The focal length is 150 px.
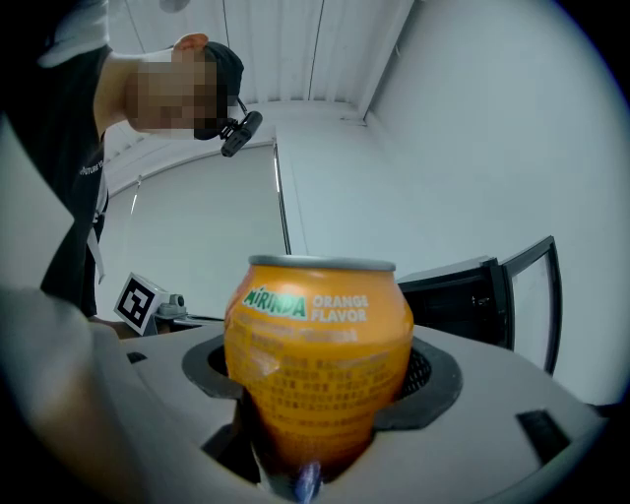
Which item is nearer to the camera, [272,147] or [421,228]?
[421,228]

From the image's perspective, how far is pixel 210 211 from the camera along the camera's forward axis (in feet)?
3.718

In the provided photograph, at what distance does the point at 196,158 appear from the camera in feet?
3.966

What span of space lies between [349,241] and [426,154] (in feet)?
3.015

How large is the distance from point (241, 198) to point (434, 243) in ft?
5.354

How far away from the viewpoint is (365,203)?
3.535ft

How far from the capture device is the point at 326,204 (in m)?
1.041

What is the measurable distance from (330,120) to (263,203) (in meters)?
1.162

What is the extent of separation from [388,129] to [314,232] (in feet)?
4.148

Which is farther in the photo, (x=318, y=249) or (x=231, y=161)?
(x=231, y=161)

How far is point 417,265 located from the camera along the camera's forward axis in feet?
3.271

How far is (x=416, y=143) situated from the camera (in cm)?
91.0

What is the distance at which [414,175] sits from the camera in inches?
40.28

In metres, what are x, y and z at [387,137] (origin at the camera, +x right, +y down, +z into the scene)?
(0.693, -1.080, 1.160)

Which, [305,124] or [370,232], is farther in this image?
[305,124]

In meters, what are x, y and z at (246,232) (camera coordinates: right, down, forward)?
(-0.555, -0.131, 1.133)

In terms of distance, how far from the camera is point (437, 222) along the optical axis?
92.7 centimetres
